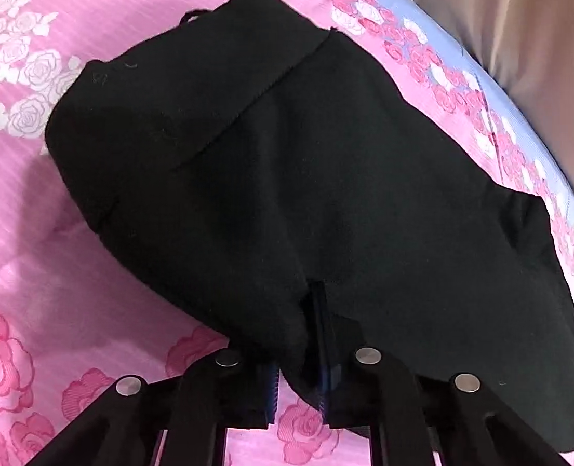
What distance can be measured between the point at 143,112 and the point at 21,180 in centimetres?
7.2

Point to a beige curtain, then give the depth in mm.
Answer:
(527, 22), 267 mm

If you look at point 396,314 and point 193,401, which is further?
point 396,314

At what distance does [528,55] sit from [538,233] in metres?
0.285

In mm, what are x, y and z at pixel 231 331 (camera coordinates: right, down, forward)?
(-17, 31, 97)

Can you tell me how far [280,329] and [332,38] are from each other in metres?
0.134

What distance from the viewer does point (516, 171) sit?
0.336m

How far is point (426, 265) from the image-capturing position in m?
0.163

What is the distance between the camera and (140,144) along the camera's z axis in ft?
0.294

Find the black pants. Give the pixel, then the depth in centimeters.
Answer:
(294, 189), 11.9 centimeters

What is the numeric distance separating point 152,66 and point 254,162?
52 mm

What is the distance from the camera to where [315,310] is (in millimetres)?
97

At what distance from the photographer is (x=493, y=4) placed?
28.1cm

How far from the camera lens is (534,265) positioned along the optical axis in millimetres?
238

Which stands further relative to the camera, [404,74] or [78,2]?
[404,74]

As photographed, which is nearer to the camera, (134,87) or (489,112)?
(134,87)

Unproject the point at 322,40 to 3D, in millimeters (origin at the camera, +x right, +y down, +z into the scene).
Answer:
(16, -91, 133)

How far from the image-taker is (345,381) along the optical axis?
0.240 feet

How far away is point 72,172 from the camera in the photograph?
0.277ft
